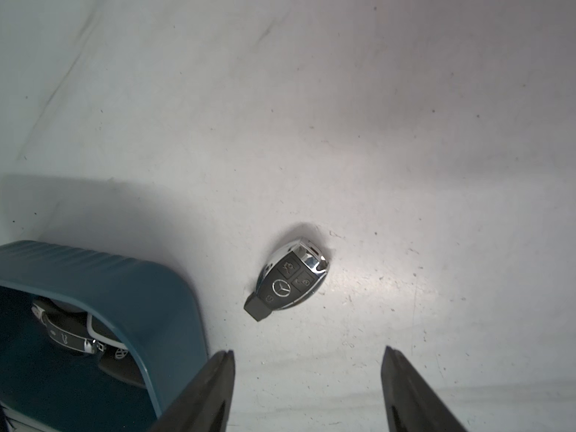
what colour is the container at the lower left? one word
Blue
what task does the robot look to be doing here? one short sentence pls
It seems to be picking up car keys and sorting them into a container.
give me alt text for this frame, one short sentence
A gripper camera looks down at a car key fob on a pale surface beside an open bin holding more keys.
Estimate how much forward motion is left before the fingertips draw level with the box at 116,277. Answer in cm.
about 7.7 cm
